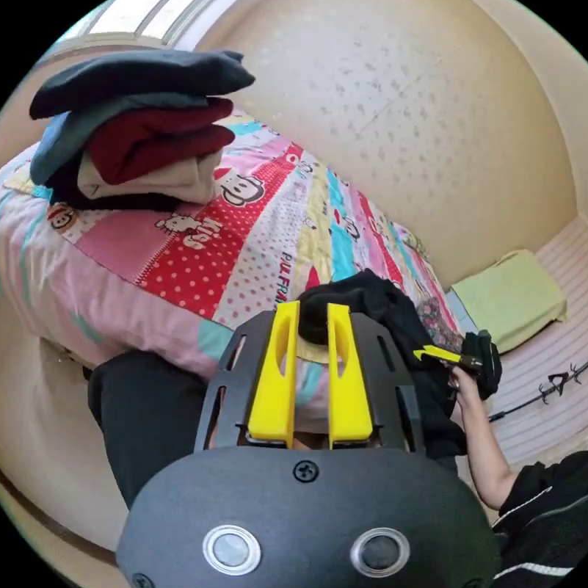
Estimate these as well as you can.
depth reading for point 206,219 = 16.1 in
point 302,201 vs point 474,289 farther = point 474,289
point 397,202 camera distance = 68.0 in
